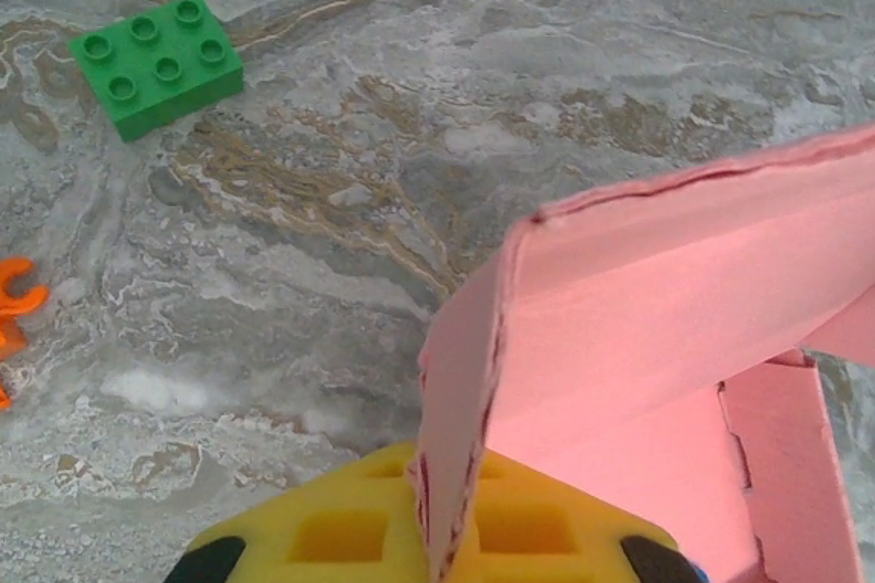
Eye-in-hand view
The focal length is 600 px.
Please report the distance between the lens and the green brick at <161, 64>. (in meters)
The green brick at <161, 64> sits about 0.201 m away.

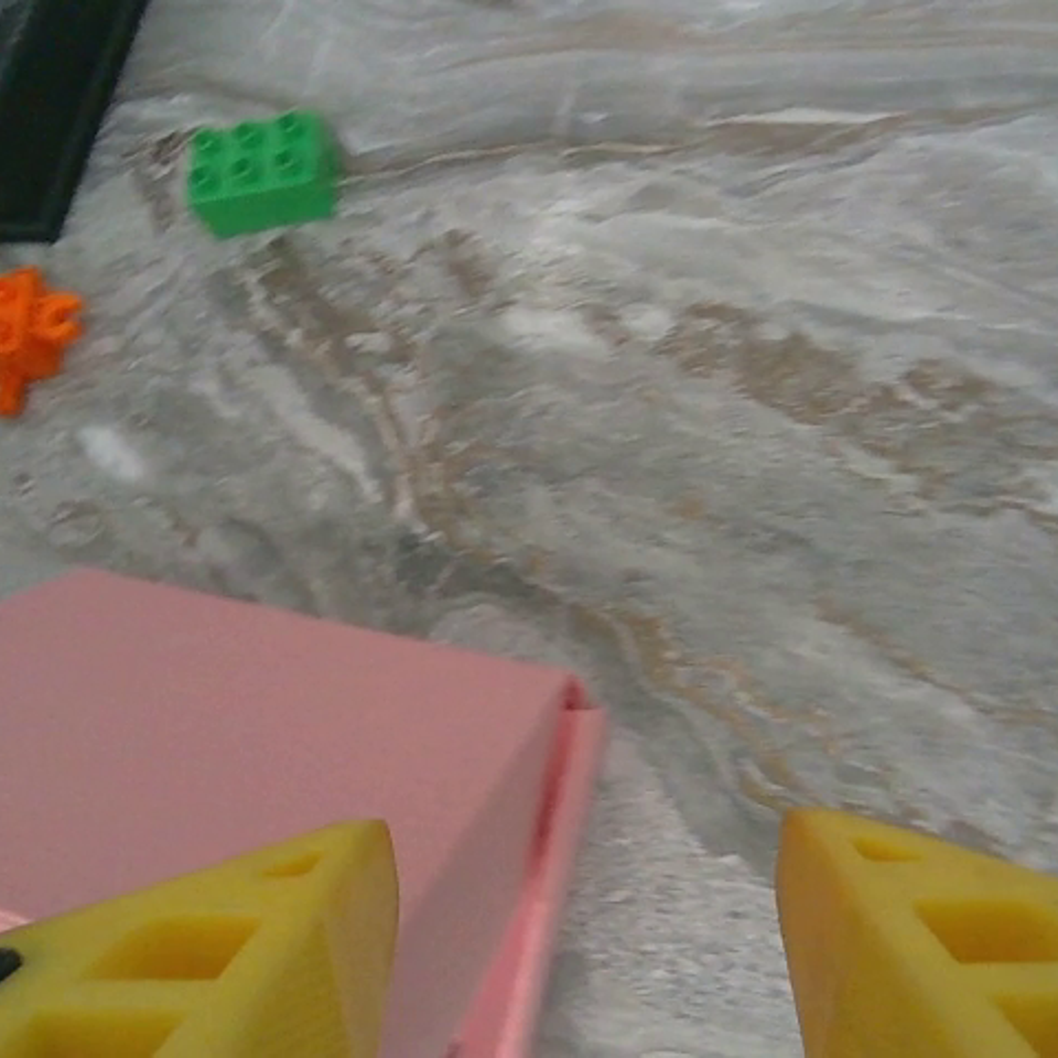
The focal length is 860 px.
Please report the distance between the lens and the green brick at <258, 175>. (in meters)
The green brick at <258, 175> sits about 0.299 m away.

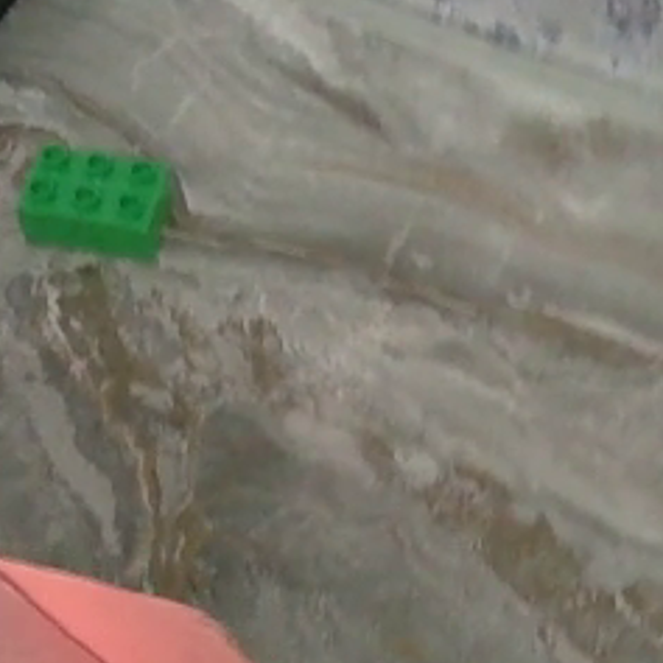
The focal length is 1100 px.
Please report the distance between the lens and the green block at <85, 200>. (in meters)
The green block at <85, 200> sits about 0.389 m away.

